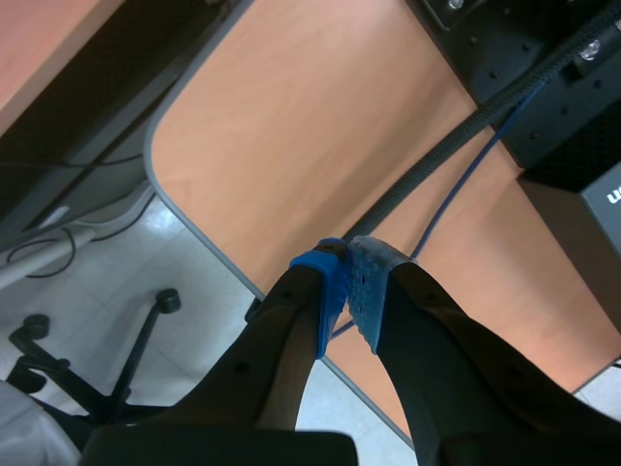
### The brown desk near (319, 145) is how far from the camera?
Approx. 0.299 m

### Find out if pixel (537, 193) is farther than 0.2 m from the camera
Yes

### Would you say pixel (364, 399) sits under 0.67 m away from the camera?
Yes

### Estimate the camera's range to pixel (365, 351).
Approx. 0.349 m

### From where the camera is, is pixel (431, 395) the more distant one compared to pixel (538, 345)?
No

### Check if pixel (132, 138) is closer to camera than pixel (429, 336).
No

